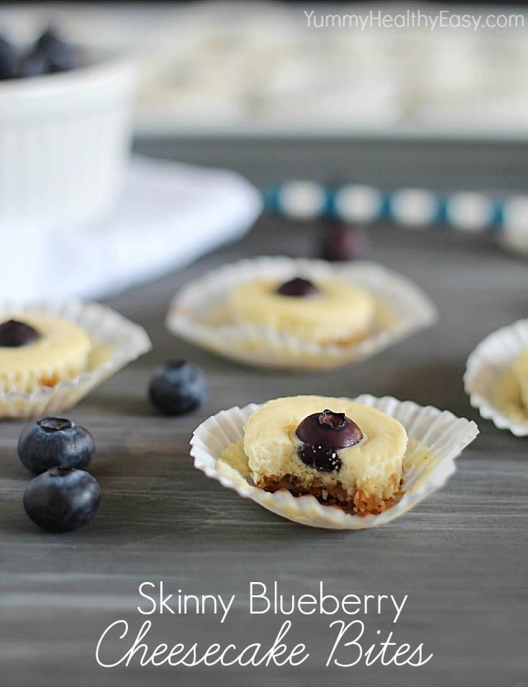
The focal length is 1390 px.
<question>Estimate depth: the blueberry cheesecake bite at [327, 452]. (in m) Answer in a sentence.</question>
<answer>In camera coordinates, the blueberry cheesecake bite at [327, 452] has a depth of 0.295 meters.</answer>
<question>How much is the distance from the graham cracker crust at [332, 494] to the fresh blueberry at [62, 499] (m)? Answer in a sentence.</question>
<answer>The straight-line distance between the graham cracker crust at [332, 494] and the fresh blueberry at [62, 499] is 0.059 meters.</answer>
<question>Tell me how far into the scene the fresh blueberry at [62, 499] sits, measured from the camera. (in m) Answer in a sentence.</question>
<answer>The fresh blueberry at [62, 499] is at a depth of 0.290 meters.</answer>
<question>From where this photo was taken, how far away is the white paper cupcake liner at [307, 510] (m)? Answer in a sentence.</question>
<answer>The white paper cupcake liner at [307, 510] appears at a camera distance of 0.288 meters.</answer>
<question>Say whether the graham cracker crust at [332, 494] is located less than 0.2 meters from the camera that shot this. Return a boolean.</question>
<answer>False</answer>
